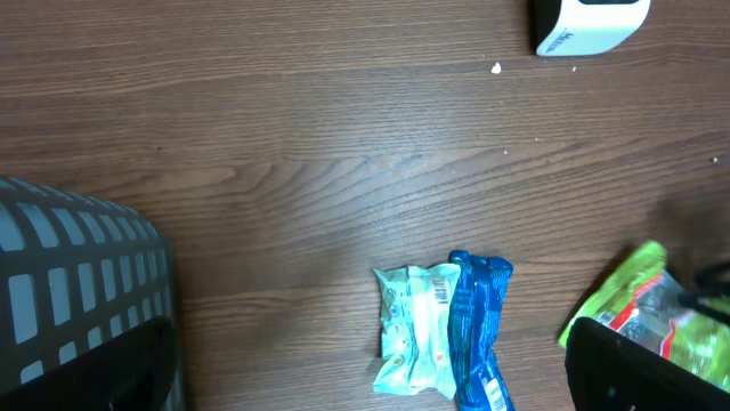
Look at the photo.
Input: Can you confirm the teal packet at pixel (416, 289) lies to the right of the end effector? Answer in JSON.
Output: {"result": true}
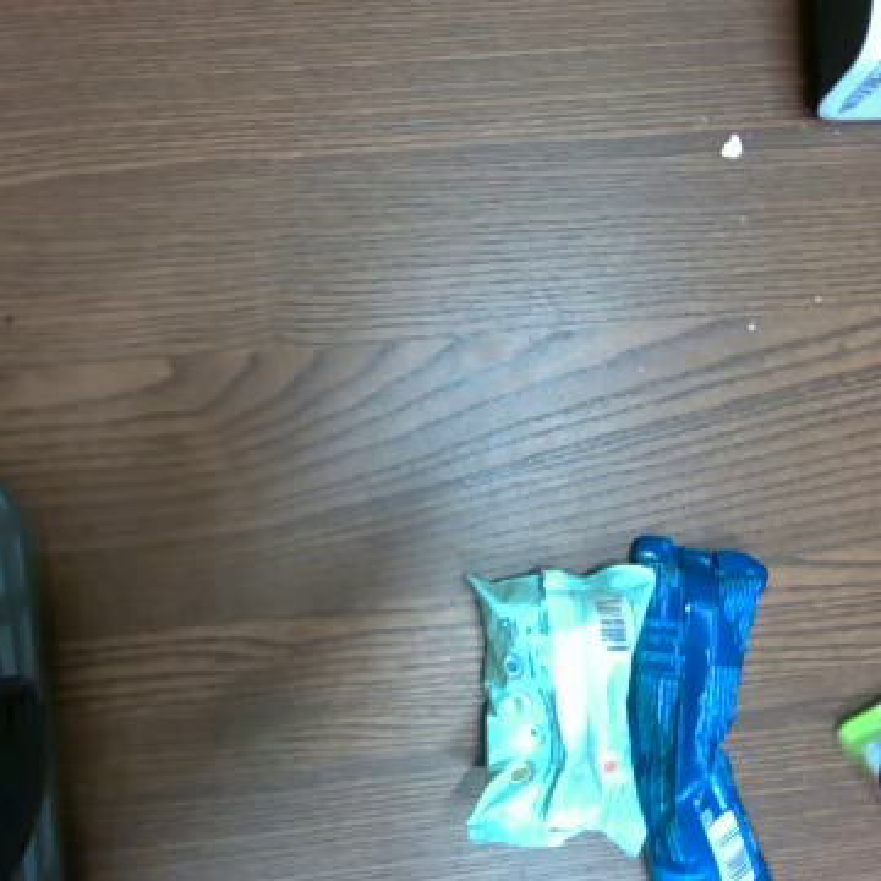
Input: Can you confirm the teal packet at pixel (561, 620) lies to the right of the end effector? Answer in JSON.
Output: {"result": true}
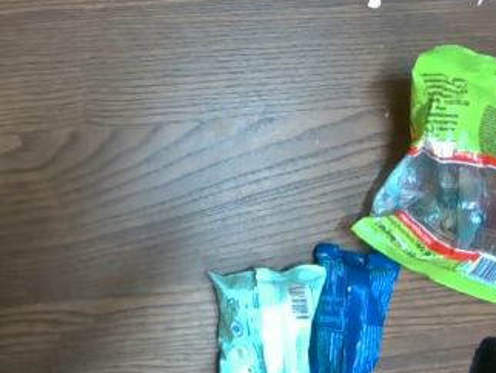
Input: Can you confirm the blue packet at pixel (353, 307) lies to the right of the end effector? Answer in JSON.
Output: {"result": true}
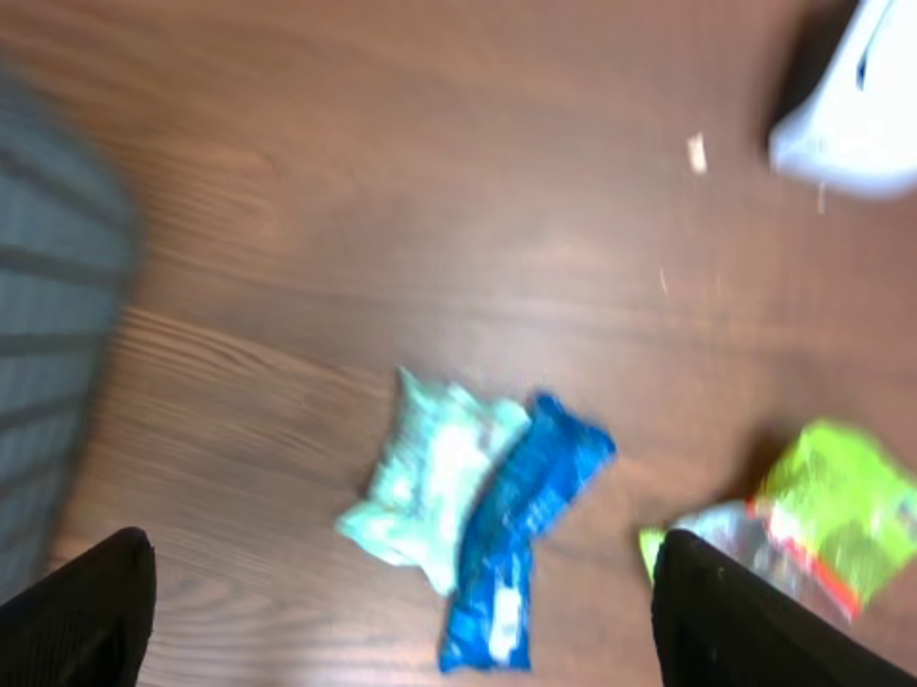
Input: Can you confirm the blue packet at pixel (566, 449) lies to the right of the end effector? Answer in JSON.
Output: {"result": true}
